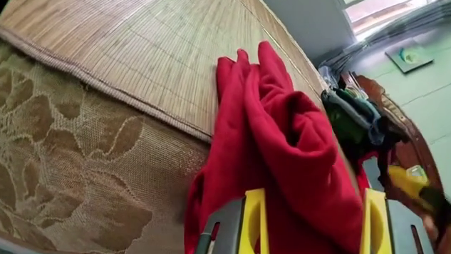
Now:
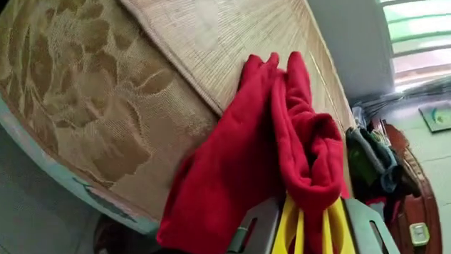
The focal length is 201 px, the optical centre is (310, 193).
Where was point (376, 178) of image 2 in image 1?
[363, 134]
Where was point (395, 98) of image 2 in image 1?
[358, 48]
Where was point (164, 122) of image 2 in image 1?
[153, 174]
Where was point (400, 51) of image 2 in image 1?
[352, 0]
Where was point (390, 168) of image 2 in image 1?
[374, 121]
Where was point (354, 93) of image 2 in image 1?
[315, 53]
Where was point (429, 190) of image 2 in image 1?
[415, 130]
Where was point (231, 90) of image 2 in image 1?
[206, 105]
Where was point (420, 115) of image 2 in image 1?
[388, 58]
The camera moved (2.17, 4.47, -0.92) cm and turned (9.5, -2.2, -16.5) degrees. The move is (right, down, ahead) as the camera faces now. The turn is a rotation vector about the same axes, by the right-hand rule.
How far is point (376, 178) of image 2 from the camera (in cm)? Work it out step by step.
Match in image 1: (363, 134)
Lens distortion: small
With the camera's turn undone = (363, 134) rotated by (-9.5, 2.2, 16.5) degrees = (379, 186)
Shift in y = 186 − 178 = 8 px, too small to triangulate
Depth by eye ≈ 132.2 cm
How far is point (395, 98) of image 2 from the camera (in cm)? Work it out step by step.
Match in image 1: (358, 48)
Lens distortion: too large to triangulate
Depth by eye ≈ 256.2 cm
